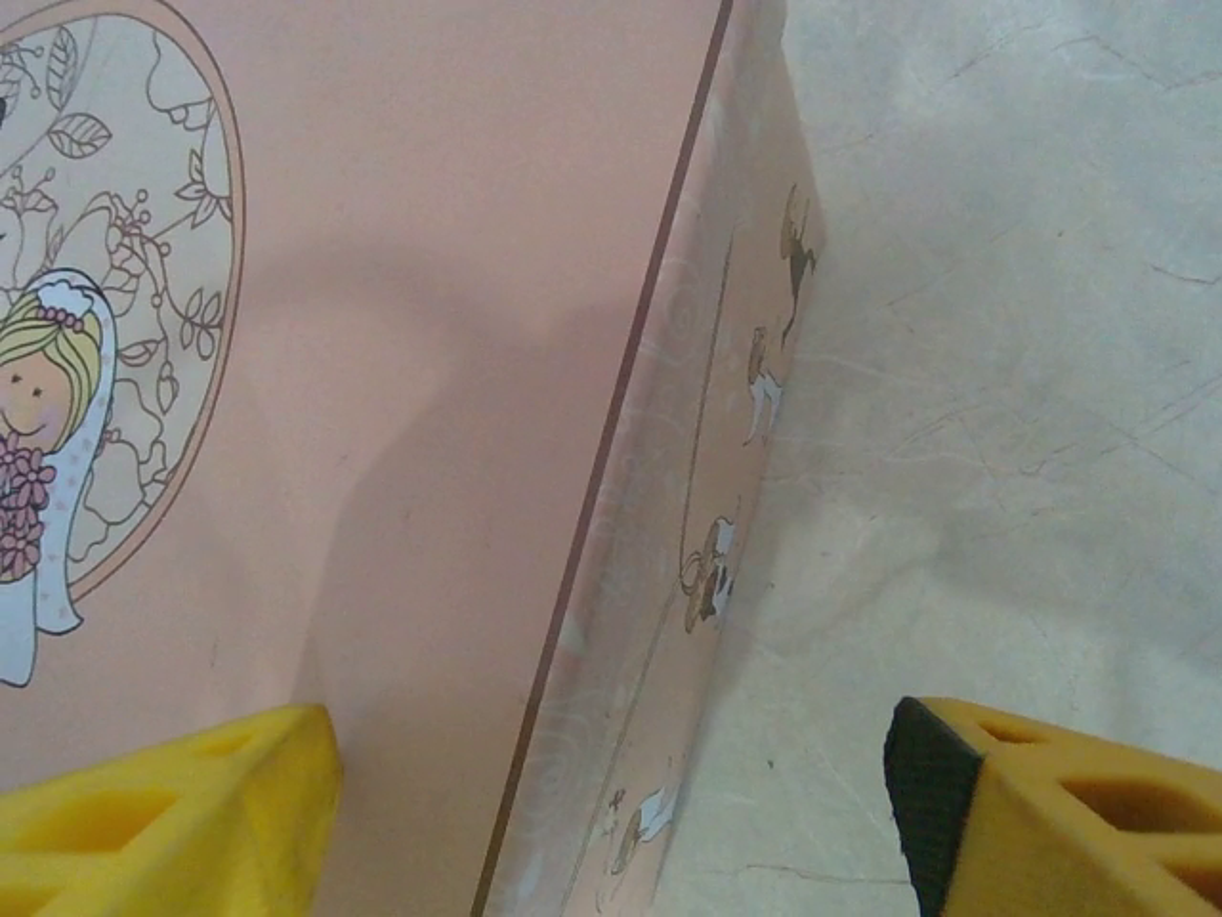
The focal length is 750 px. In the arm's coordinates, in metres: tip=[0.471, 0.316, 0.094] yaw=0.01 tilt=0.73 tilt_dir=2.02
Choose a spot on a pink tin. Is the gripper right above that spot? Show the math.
Pink tin: at (380, 442)
Going straight down, the gripper lands at: (614, 744)
Error right in the image ≈ -0.027 m
Error up in the image ≈ 0.038 m
Image right, in the arm's axes = (cos(yaw), sin(yaw)) = (cos(0.01), sin(0.01)) = (1.000, 0.010)
Image up, in the arm's axes = (-sin(yaw), cos(yaw)) = (-0.010, 1.000)
Move = error right · image right + error up · image up = -0.027 · (1.000, 0.010) + 0.038 · (-0.010, 1.000) = (-0.027, 0.038) m
New position = tip + move = (0.471, 0.316) + (-0.027, 0.038) = (0.444, 0.354) m
Length of the move = √((-0.027)² + 0.038²) = 0.047 m
Lined up (within 0.02 m)? 0.047 ≥ 0.02, so no
